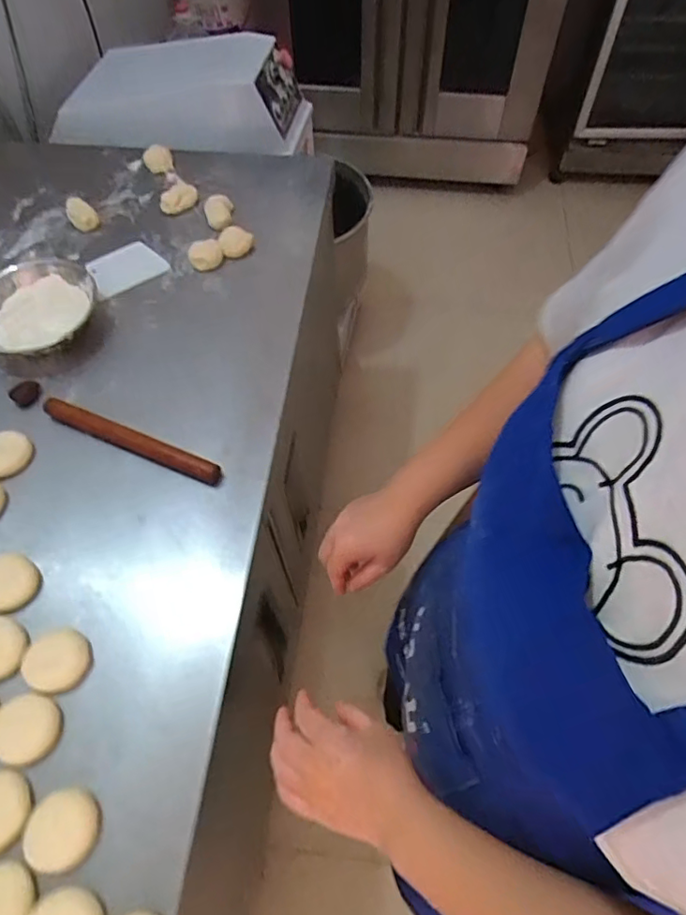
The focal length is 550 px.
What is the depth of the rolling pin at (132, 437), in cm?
76.4
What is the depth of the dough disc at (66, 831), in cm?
53.8
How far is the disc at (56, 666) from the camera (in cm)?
62.2
